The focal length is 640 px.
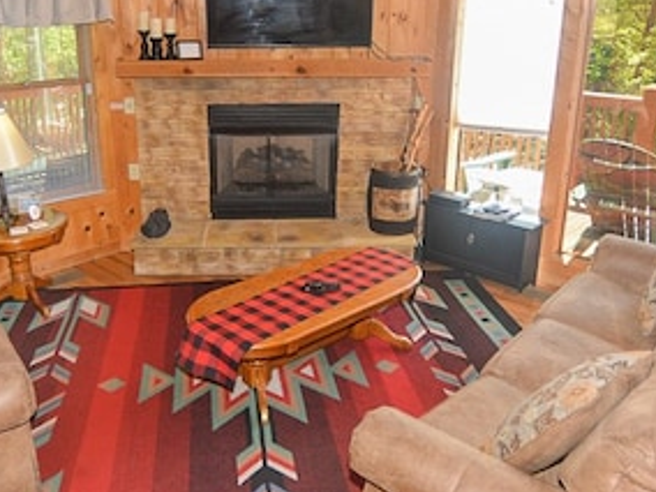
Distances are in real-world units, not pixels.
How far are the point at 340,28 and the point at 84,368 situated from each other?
9.48ft

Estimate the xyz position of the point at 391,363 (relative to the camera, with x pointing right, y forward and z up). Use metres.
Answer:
(0.33, 3.59, -0.62)

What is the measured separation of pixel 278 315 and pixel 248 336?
232 millimetres

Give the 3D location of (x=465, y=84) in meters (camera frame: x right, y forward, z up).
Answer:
(1.01, 4.77, 1.22)

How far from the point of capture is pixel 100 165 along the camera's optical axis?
477cm

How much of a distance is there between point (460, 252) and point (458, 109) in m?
1.10

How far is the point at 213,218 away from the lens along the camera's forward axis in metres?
4.95

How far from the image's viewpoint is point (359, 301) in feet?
10.5

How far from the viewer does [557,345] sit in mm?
2875

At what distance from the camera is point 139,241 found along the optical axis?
15.0ft

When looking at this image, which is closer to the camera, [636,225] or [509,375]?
[509,375]

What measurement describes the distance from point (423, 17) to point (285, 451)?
327 centimetres

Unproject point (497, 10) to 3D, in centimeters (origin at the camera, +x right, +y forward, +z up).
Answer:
(118, 446, 167)

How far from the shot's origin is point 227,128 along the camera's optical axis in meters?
4.74

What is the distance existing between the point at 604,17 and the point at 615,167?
960 millimetres

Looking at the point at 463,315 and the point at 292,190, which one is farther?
the point at 292,190

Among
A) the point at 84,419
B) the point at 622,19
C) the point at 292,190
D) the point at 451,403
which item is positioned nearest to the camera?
the point at 451,403

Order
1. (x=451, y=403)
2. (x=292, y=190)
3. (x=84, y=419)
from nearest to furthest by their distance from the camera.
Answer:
(x=451, y=403), (x=84, y=419), (x=292, y=190)

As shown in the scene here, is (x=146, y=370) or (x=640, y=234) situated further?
(x=640, y=234)

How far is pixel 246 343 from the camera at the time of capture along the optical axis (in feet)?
9.26

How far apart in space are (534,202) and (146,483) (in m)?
3.32

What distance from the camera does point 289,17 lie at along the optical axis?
4.52 m

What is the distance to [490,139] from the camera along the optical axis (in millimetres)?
4997
